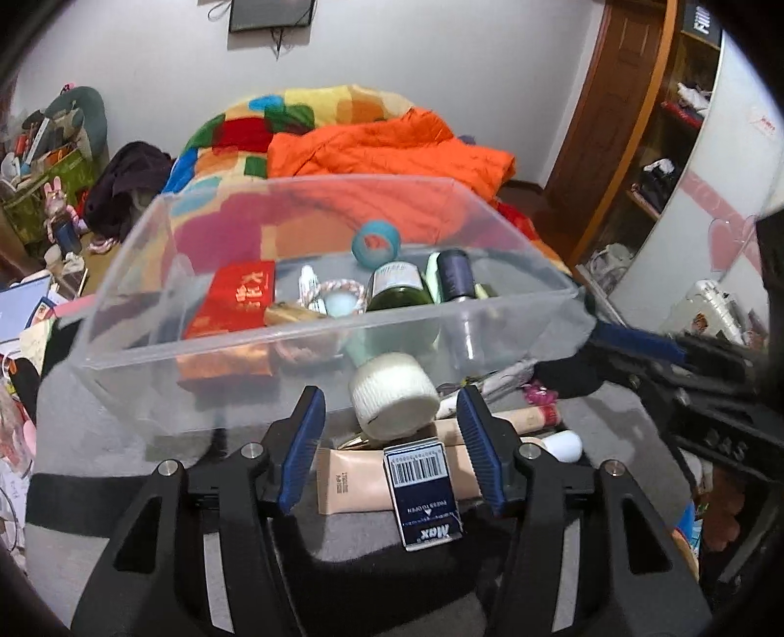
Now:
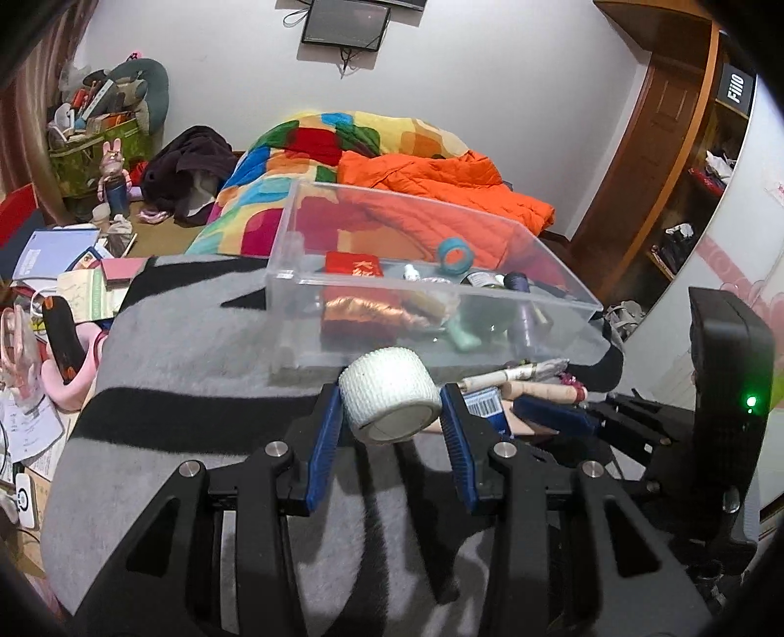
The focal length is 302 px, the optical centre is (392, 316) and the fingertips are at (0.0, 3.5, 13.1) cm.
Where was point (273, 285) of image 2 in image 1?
[87, 374]
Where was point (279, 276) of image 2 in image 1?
[86, 366]
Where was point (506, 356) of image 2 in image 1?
[441, 374]
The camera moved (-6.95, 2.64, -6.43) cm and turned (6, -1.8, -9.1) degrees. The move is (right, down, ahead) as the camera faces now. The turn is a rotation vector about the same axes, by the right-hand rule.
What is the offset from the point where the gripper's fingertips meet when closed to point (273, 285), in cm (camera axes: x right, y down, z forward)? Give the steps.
Same point in image 1: (87, 374)
Lens distortion: too large to triangulate
Depth ~ 13.8 cm
Right of the camera ~ -5.7 cm
Down from the camera ~ -1.5 cm
Offset = (right, down, depth) - fingertips = (-5.7, -1.5, 13.8) - (0.0, 3.5, 13.1) = (-5.7, -5.0, 0.7) cm
Between the fingers? no
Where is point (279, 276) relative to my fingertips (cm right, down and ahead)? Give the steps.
Same point in image 1: (86, 366)
Lens distortion: too large to triangulate
Depth ~ 13.6 cm
Right of the camera ~ -5.4 cm
Down from the camera ~ -1.9 cm
Offset = (right, down, depth) - fingertips = (-5.4, -1.9, 13.6) - (0.0, 3.5, 13.1) = (-5.4, -5.4, 0.5) cm
Between the fingers? no
